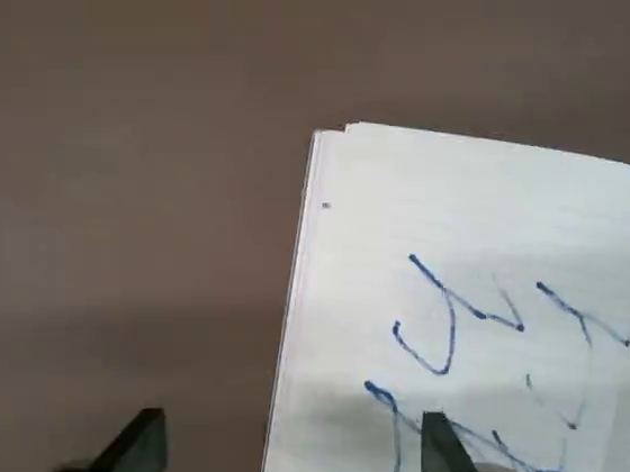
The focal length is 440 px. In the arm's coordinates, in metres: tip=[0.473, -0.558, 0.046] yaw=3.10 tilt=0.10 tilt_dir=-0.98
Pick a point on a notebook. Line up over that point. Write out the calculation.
Notebook: at (483, 281)
Spot straight below the gripper: (309, 380)
Error right in the image ≈ 0.076 m
Error up in the image ≈ 0.046 m
Image right, in the arm's axes = (cos(yaw), sin(yaw)) = (cos(3.10), sin(3.10)) = (-0.999, 0.042)
Image up, in the arm's axes = (-sin(yaw), cos(yaw)) = (-0.042, -0.999)
Move = error right × image right + error up × image up = 0.076 × (-0.999, 0.042) + 0.046 × (-0.042, -0.999) = (-0.078, -0.043) m
New position = tip + move = (0.473, -0.558) + (-0.078, -0.043) = (0.395, -0.601) m
Length of the move = √((-0.078)² + (-0.043)²) = 0.089 m
Lined up already (within 0.02 m)? 0.089 ≥ 0.02, so no
